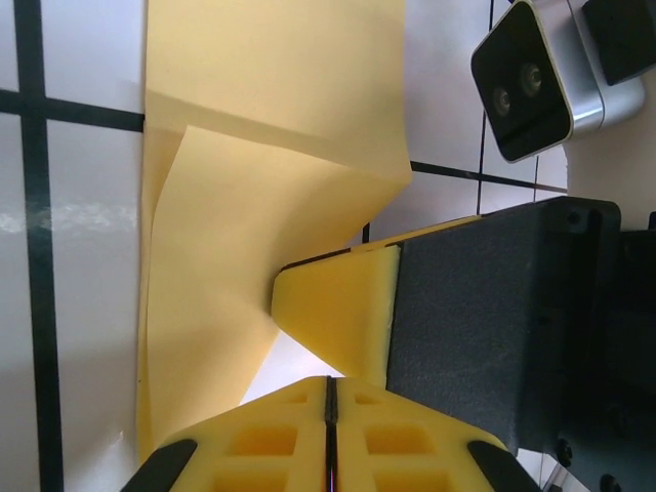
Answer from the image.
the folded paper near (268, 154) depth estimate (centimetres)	11.1
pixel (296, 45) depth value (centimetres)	11.5
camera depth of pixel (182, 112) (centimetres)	9.3
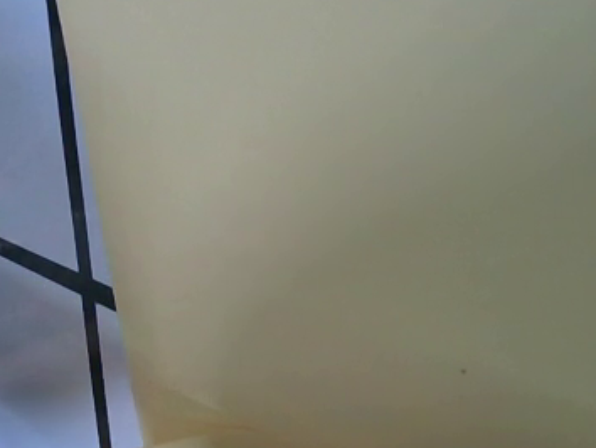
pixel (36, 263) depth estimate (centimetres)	11.4
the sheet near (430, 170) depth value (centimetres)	6.1
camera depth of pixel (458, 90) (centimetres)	5.8
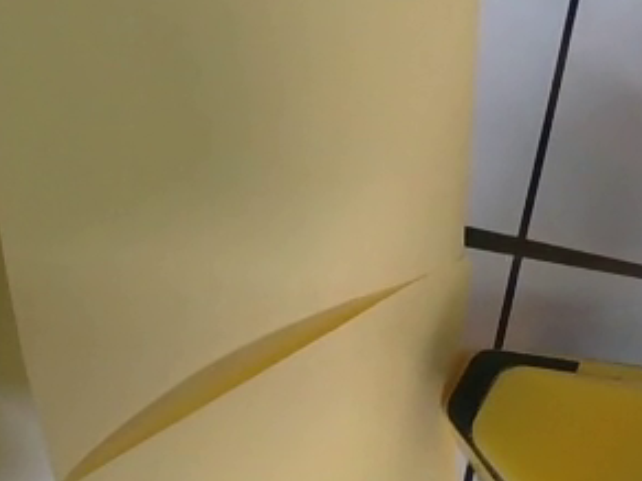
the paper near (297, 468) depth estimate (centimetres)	14.0
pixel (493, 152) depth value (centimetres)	16.8
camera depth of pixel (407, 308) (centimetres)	15.4
